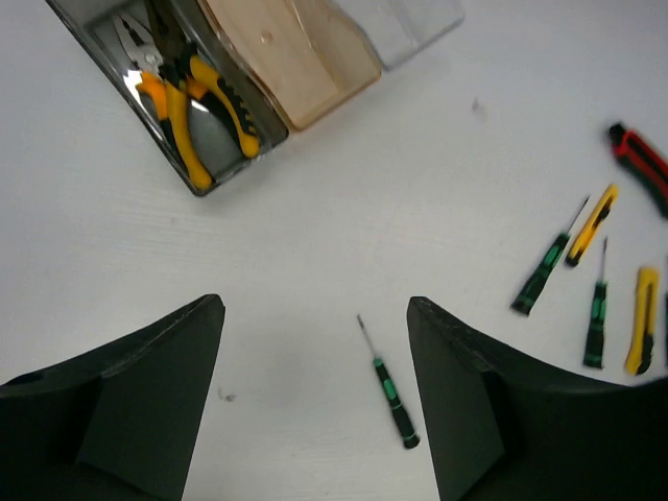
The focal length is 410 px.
Operator: Which side of the lone screwdriver at (388,387) is the red knife at (640,157) not on, right or left?
Robot: left
Operator: After rotating the image 360 degrees, does the lone screwdriver at (388,387) appear to the left of the red knife at (640,157)?
Robot: yes
Operator: If this photo were printed across a two-page spread, which page would the grey bin at (203,188) be on, right or left?
Robot: left
Operator: Printing this photo line by line beginning at the top, would the red knife at (640,157) start printing earlier than the lone screwdriver at (388,387)?
Robot: yes
